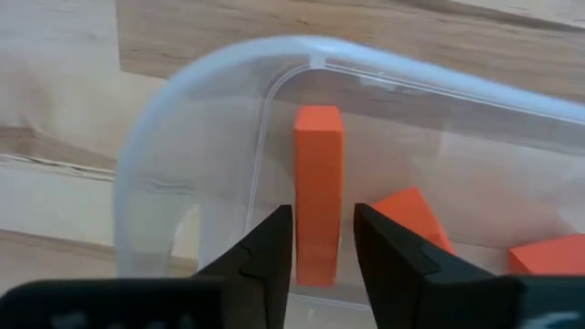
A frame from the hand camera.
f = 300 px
Pointing the TCP at the orange bar at column 317, row 124 means moving it in the image up.
Measured sideways from the fingers, the position of the orange bar at column 317, row 124 is 0.5 cm left.
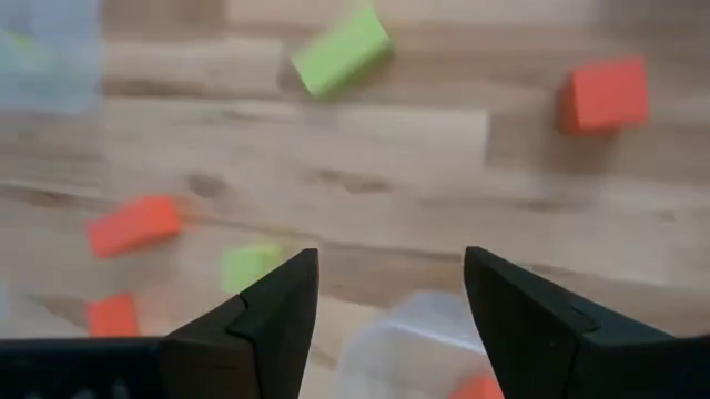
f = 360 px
Pointing the TCP at the red-orange block at column 605, row 92 means moving it in the image up.
Measured sideways from the fingers, the position of the red-orange block at column 605, row 92 is 10.6 cm right.
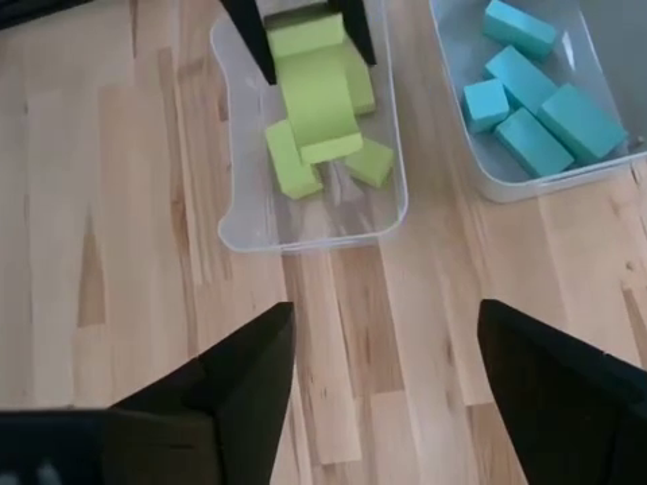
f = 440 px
Measured sideways from the fingers, the position of the lime green bar block at column 298, row 179 is 5.5 cm left.
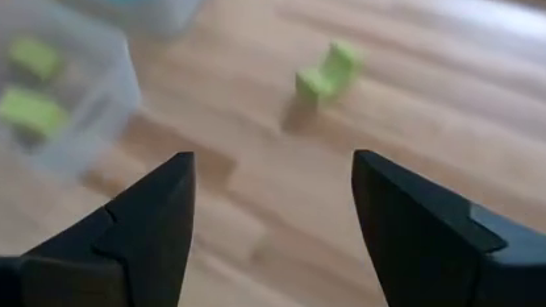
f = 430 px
Measured sideways from the fingers, the position of the green block at column 33, row 54 is 24.4 cm left.
